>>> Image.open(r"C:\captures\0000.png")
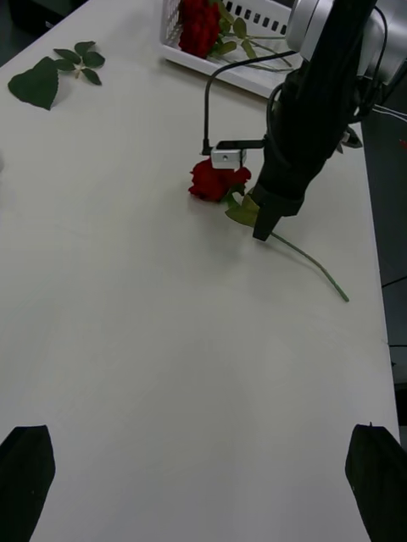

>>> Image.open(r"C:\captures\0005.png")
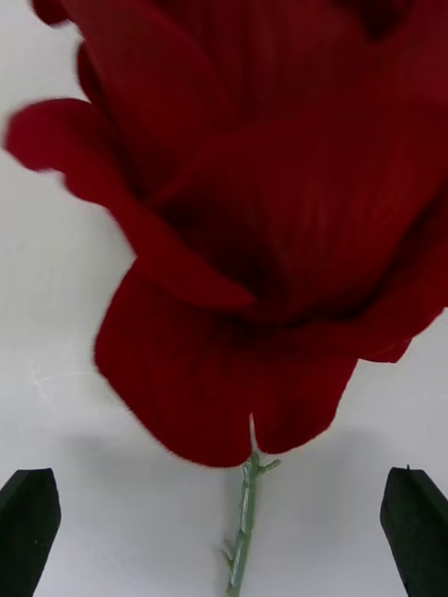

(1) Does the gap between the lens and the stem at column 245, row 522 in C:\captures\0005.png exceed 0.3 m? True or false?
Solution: False.
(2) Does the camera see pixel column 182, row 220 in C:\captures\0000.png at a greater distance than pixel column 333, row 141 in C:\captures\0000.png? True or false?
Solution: True.
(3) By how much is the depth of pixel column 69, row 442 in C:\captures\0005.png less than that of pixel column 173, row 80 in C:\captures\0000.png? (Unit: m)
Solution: 0.555 m.
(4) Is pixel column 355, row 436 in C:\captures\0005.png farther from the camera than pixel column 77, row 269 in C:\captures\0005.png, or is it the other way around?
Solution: Pixel column 355, row 436 in C:\captures\0005.png.
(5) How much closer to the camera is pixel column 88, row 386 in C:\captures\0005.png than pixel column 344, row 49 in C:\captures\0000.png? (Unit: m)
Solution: 0.174 m.
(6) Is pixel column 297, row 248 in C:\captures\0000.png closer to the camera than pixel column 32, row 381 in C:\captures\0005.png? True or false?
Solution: False.
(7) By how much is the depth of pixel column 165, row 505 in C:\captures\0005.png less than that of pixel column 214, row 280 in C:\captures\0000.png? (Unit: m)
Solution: 0.304 m.
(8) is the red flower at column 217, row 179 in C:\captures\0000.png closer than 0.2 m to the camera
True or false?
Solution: False.
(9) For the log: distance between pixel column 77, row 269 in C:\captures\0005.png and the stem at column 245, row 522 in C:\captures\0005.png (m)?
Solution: 0.125 m.
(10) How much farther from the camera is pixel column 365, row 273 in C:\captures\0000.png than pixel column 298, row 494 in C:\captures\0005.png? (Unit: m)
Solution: 0.389 m.
